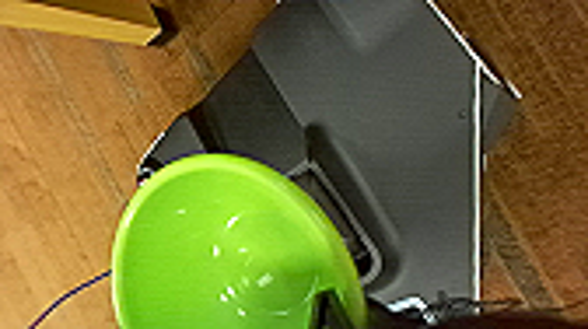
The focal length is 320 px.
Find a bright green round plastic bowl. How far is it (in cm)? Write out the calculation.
Location: (229, 250)
Opposite edges: (117, 241), (337, 241)
Apparent size = 337 - 117 = 220 px
Real size ≈ 10.1 cm
Depth = focal length × real size / apparent size = 320 × 10.1 / 220 = 14.7 cm
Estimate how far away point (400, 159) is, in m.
0.402
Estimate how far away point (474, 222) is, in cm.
37.1
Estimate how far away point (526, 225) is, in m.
0.616
